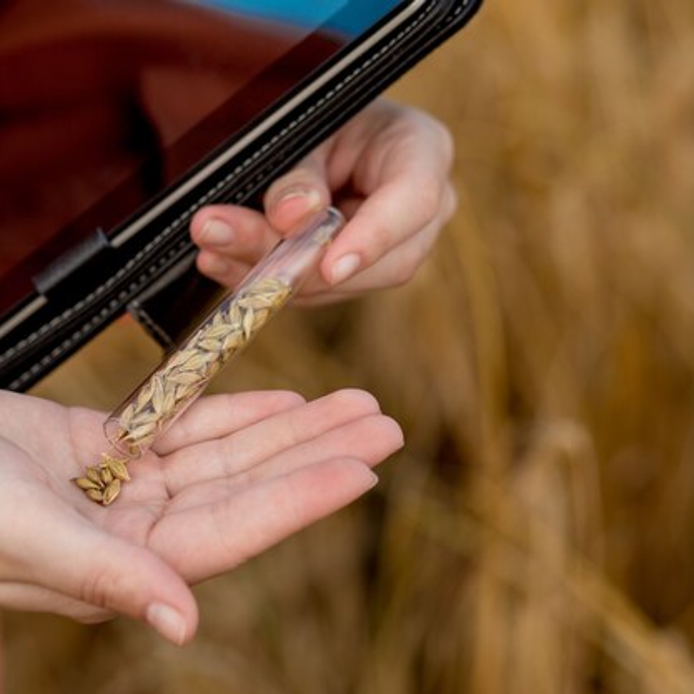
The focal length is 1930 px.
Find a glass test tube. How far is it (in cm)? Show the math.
Location: (218, 338)
Opposite edges: (115, 448), (338, 212)
Size in pixels = √((338 − 115)² + (448 − 212)²) = 325 px
Actual size ≈ 9.3 cm
Distance from the camera = focal length × actual size / size in pixels = 1930 × 9.3 / 325 = 55.2 cm
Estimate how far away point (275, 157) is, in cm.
54.8
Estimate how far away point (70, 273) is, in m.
0.556
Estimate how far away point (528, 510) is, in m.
0.735
